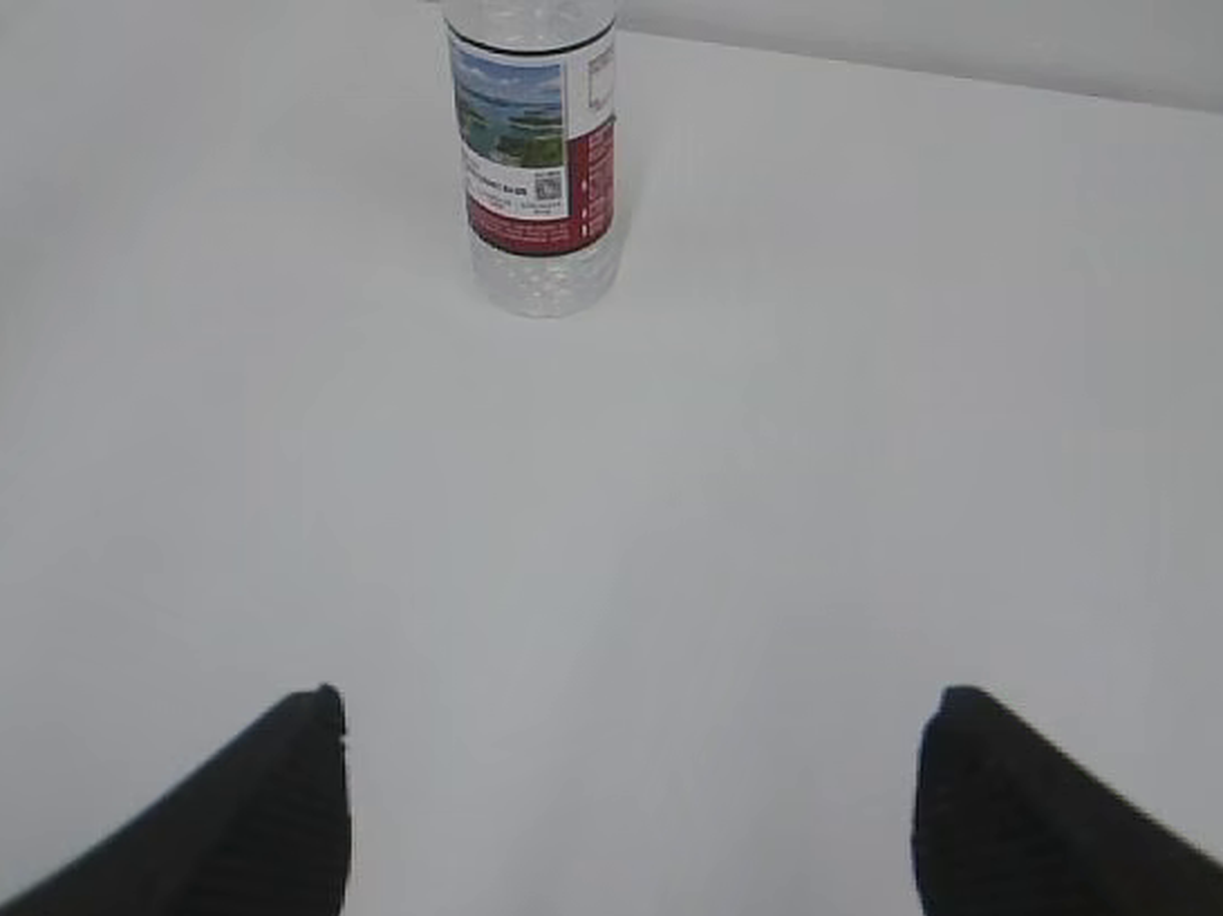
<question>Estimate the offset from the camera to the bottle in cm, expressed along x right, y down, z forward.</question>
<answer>(-3.6, -15.3, 38.7)</answer>
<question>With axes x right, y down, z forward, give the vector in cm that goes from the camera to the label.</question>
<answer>(-3.7, -14.1, 40.2)</answer>
